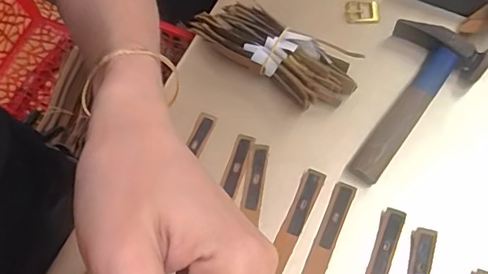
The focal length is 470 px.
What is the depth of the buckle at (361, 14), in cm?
45.1
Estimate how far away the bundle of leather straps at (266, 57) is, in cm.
42.1
